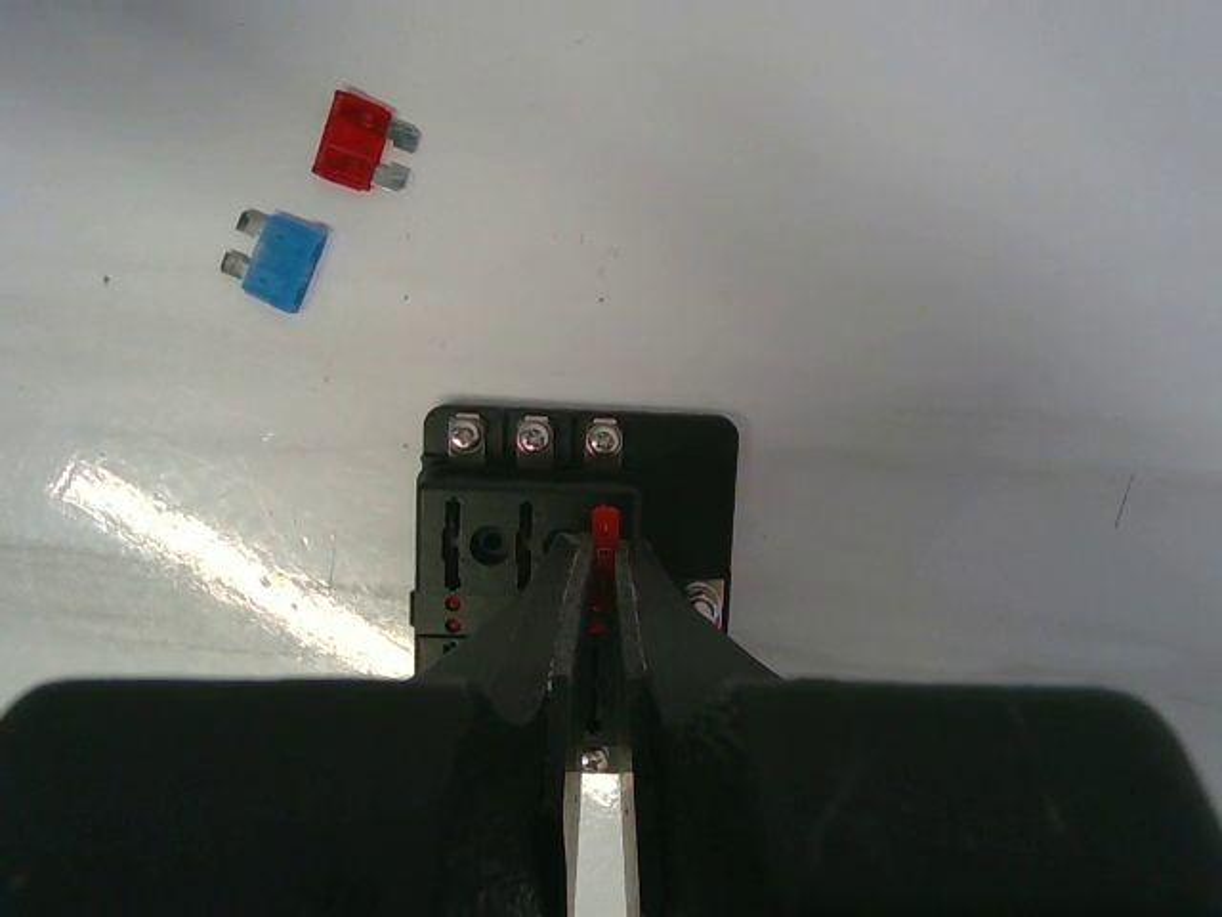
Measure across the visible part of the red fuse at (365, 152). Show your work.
Real span ≈ 1.9 cm
Endpoints: (353, 188), (382, 103)
Span in pixels = √((382 - 353)² + (188 - 103)²) = 90 px
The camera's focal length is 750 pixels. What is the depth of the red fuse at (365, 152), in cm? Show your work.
Distance = focal length · real span / span in pixels = 750 · 1.9 / 90 = 15.8 cm
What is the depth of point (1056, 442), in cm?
17.5
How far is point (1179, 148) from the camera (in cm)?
16.8
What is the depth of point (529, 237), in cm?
16.7
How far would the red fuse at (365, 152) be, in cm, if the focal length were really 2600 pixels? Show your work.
Distance = focal length · real span / span in pixels = 2600 · 1.9 / 90 = 54.9 cm
